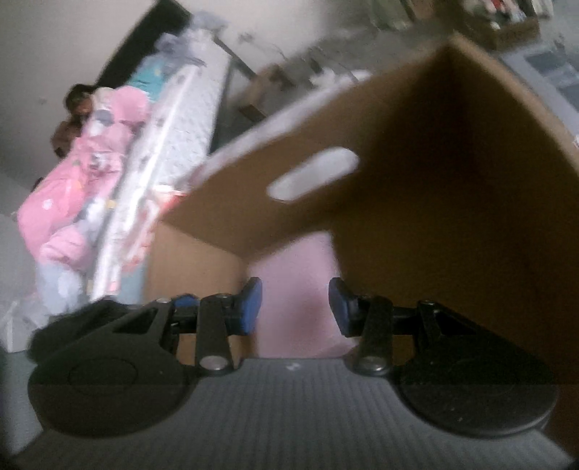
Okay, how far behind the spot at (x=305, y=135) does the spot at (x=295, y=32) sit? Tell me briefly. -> It's 121.0cm farther away.
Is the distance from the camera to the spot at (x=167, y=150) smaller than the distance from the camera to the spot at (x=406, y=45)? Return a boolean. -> True
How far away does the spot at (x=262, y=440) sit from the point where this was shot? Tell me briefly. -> I'd say 3.4cm.
